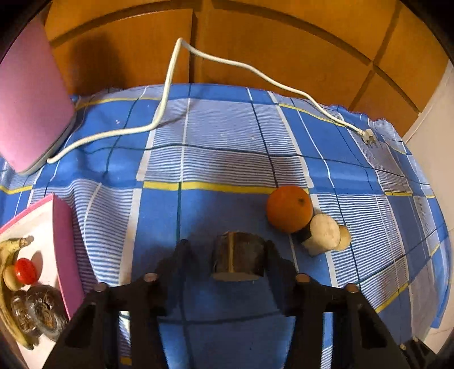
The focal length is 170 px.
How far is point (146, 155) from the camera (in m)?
0.154
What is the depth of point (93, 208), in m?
0.105
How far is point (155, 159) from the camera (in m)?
0.153
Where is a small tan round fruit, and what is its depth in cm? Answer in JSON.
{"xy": [343, 241], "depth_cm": 12.6}
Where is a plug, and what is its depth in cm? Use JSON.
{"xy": [369, 139], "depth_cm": 24.8}
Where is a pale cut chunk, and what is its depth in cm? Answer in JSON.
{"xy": [323, 234], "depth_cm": 12.2}
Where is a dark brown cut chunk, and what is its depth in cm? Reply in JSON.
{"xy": [238, 258], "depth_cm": 9.3}
